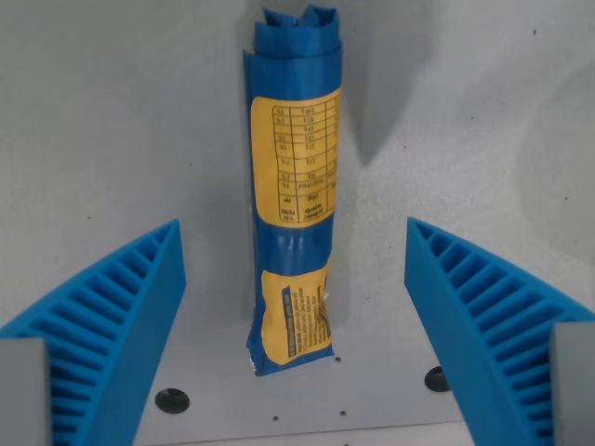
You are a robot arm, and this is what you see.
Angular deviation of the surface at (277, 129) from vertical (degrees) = 65
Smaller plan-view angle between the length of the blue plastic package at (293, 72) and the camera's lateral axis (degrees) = 90
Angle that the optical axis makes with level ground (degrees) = 63
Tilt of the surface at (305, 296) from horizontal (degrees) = 17
